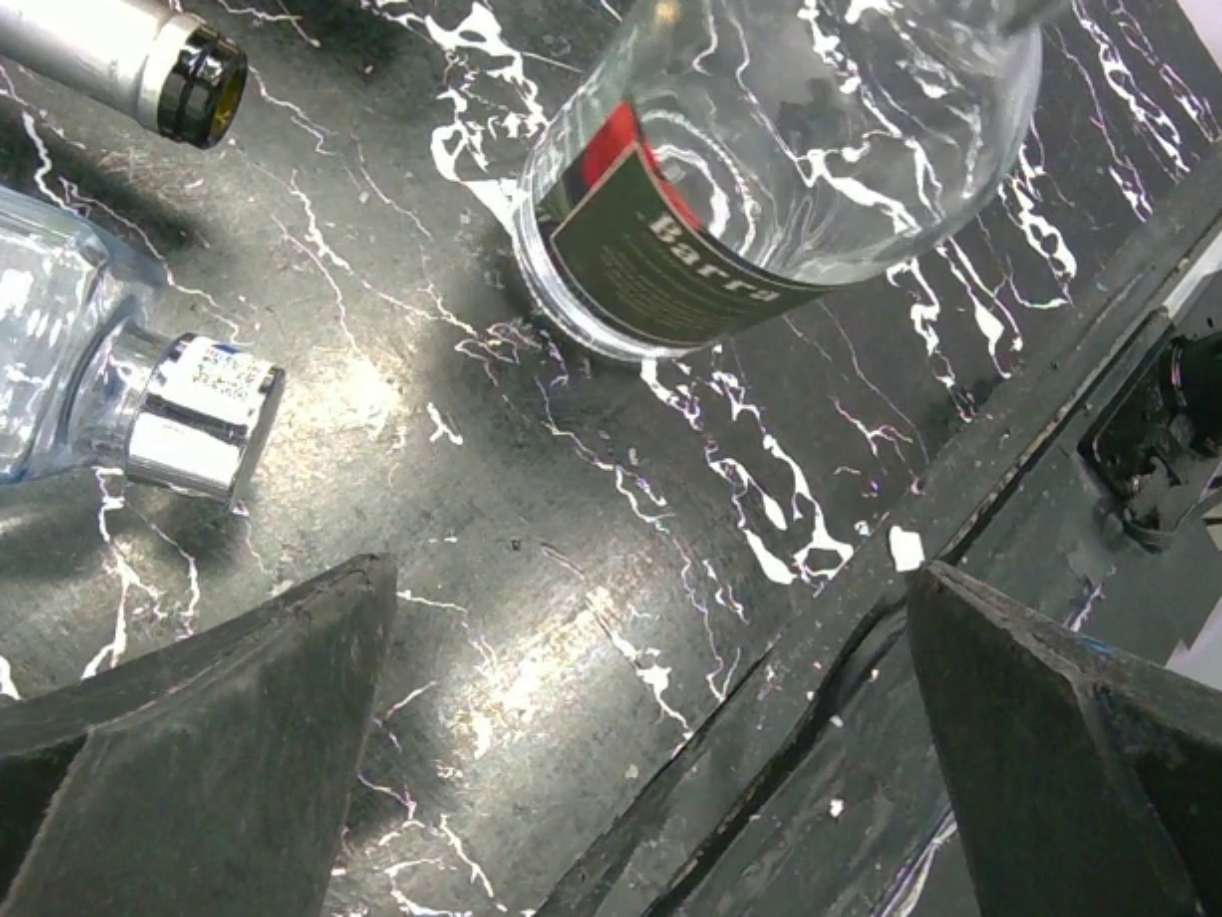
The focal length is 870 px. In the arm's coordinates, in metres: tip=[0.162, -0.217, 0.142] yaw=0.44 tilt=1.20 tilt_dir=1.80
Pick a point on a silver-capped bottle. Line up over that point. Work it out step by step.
Silver-capped bottle: at (4, 375)
Where the gripper would land: (447, 636)
Error right in the picture: about -0.105 m
Error up in the picture: about 0.035 m
Picture right, in the arm's axes = (cos(yaw), sin(yaw)) = (cos(0.44), sin(0.44)) = (0.905, 0.426)
Picture up, in the arm's axes = (-sin(yaw), cos(yaw)) = (-0.426, 0.905)
Move = error right * picture right + error up * picture up = -0.105 * (0.905, 0.426) + 0.035 * (-0.426, 0.905) = (-0.110, -0.013) m
Target = tip + move = (0.162, -0.217) + (-0.110, -0.013) = (0.052, -0.230) m
Length of the move = sqrt((-0.110)^2 + (-0.013)^2) = 0.111 m
Lined up before moving (within 0.02 m)? 0.111 >= 0.02, so no
